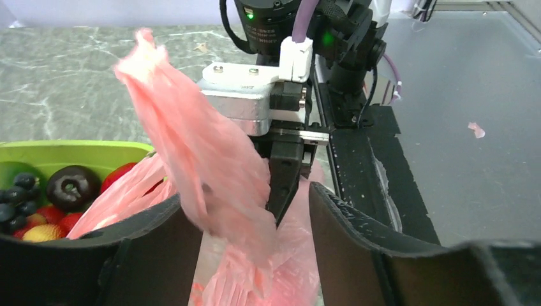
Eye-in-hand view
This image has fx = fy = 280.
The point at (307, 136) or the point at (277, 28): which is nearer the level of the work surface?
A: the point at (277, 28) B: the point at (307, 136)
B
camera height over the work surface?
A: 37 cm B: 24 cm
A
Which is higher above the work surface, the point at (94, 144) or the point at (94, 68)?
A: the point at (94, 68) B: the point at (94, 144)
B
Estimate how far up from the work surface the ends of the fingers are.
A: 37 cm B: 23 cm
B
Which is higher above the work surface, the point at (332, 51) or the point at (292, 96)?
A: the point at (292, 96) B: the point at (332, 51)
A
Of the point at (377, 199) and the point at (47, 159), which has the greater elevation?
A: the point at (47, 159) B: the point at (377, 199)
A
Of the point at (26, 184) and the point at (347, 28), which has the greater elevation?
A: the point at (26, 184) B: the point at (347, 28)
B
